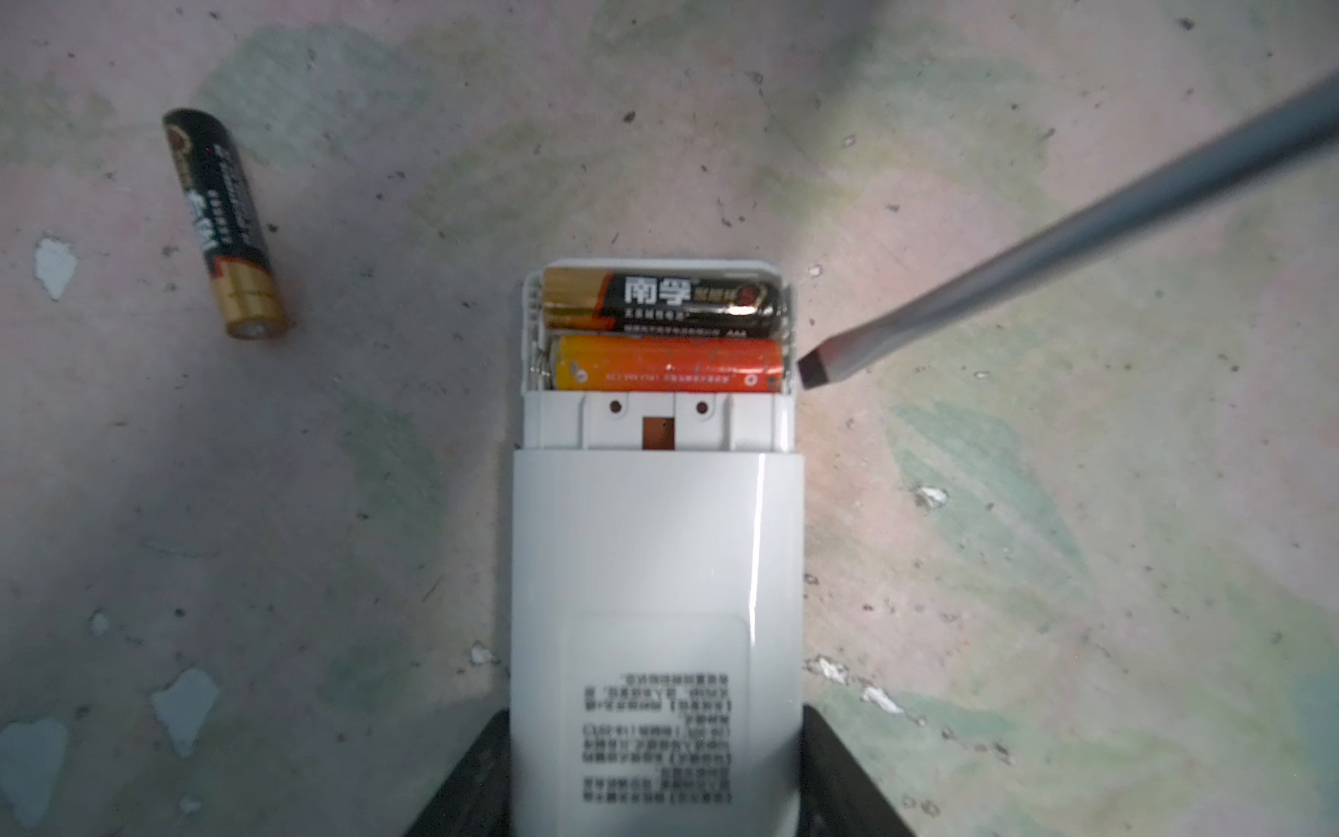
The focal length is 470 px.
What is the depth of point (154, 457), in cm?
10.1
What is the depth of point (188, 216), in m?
0.103
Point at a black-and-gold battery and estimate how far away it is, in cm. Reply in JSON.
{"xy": [202, 146], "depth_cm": 9.5}
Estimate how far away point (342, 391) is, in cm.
10.2
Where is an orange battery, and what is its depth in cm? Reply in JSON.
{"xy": [597, 361], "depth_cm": 8.6}
